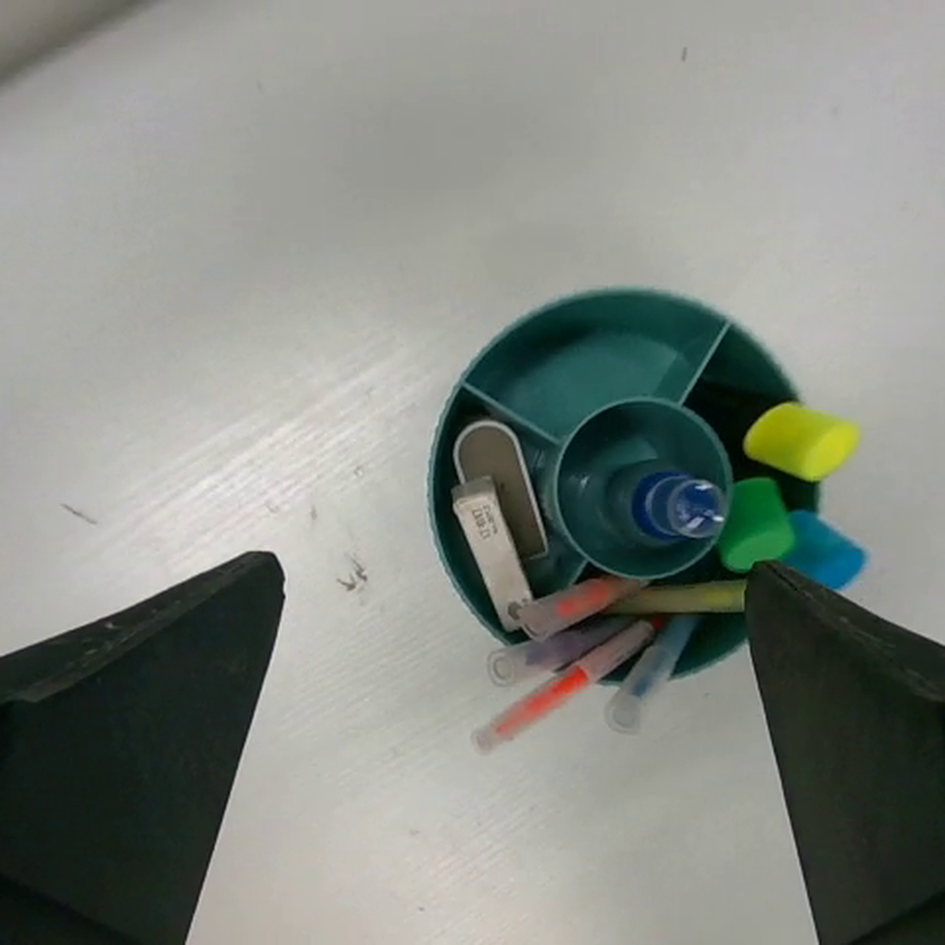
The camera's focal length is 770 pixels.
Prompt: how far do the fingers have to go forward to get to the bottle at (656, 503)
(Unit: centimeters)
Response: 6.4 centimeters

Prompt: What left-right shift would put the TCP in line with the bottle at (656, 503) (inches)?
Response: right: 1.6 inches

